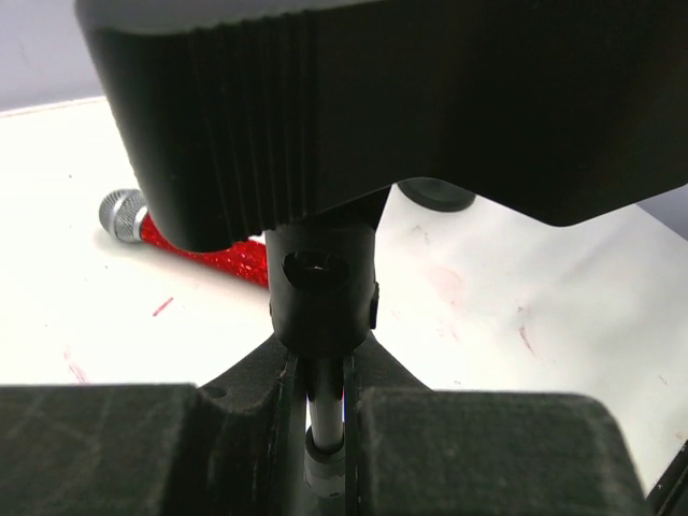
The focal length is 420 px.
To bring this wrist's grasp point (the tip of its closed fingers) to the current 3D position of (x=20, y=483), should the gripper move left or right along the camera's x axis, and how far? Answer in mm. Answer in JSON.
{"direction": "left", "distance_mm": 17}

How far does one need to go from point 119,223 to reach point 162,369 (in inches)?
5.58

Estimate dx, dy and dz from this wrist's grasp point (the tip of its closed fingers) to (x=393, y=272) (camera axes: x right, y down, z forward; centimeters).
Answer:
(5.7, -0.9, 30.2)

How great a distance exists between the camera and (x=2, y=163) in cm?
45.3

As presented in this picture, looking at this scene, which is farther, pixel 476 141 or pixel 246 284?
pixel 246 284

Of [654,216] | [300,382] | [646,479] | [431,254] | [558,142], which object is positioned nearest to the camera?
[558,142]

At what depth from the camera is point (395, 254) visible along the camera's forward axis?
469 millimetres

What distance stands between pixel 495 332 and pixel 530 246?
0.490 ft

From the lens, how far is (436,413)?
0.033 metres

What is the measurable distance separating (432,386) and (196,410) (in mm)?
366

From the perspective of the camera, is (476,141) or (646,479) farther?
(646,479)

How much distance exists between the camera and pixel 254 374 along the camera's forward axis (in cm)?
8.5

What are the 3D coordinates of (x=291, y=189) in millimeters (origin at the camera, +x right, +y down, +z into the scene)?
(-8, -11, 62)

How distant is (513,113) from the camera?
6.1cm

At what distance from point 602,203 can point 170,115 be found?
0.064 metres

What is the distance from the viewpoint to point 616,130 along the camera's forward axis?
5.8 cm

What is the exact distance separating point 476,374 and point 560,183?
0.356 meters

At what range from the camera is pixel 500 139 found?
2.53 inches

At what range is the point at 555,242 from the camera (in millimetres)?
528

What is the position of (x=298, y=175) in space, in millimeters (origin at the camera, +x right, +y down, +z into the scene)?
(-7, -13, 61)

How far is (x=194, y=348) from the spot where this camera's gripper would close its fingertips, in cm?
25.0

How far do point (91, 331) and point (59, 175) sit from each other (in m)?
0.210

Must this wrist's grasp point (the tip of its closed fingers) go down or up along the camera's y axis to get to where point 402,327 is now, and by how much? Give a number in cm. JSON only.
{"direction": "down", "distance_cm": 4.3}

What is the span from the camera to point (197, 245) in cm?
6.2

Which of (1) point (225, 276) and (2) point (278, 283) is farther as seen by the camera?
(1) point (225, 276)

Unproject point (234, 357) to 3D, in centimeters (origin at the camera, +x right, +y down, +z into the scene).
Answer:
(-9.6, 8.1, 36.0)

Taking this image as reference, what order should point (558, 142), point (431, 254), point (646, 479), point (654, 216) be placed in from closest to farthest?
point (558, 142)
point (646, 479)
point (431, 254)
point (654, 216)
